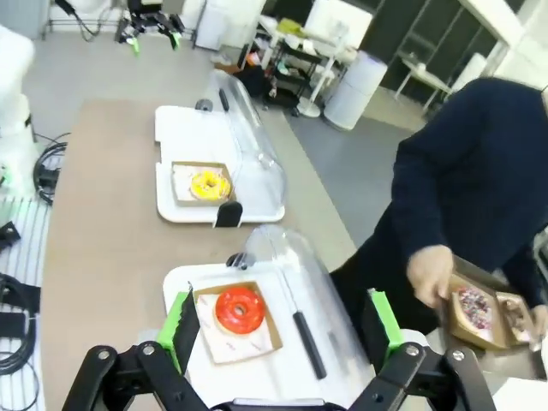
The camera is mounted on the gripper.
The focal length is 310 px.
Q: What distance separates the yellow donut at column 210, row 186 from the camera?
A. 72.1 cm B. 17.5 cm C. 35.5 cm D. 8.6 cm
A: A
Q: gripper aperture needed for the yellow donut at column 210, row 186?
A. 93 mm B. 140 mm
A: A
